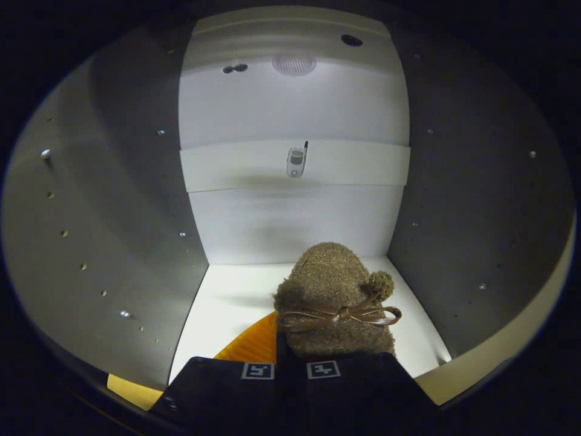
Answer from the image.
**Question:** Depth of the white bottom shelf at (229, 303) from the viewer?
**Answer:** About 257mm.

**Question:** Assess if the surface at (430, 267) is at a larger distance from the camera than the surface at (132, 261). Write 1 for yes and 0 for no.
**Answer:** 1

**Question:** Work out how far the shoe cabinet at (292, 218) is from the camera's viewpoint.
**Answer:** About 300mm.

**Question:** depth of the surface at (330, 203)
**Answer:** About 291mm.

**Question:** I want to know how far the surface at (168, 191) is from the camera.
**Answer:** About 219mm.

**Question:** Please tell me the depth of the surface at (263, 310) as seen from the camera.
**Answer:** About 246mm.

